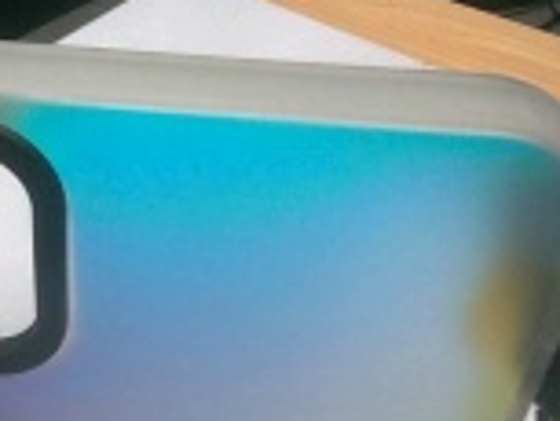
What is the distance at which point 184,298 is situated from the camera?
3.07 inches

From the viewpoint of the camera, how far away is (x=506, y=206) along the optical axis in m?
0.076

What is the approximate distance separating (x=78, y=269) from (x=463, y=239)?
3.6 centimetres

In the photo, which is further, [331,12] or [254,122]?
[331,12]

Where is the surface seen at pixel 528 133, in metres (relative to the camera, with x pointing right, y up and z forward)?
(0.021, 0.007, 0.074)

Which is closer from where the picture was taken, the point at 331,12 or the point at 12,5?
the point at 331,12

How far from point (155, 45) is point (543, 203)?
447 mm

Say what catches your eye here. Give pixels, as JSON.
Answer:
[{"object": "clear case", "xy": [250, 345]}]

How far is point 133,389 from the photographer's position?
8.3 centimetres

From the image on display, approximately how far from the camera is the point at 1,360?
0.080 m

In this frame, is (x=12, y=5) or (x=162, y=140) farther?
(x=12, y=5)

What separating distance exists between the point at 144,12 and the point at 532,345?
1.575ft

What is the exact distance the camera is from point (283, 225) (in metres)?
0.075

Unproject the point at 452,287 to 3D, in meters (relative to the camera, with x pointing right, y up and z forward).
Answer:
(0.016, -0.007, 0.080)

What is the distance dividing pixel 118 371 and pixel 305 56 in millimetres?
419

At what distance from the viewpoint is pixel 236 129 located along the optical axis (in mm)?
69

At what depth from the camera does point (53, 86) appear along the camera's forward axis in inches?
2.61

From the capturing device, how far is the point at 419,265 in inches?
3.10
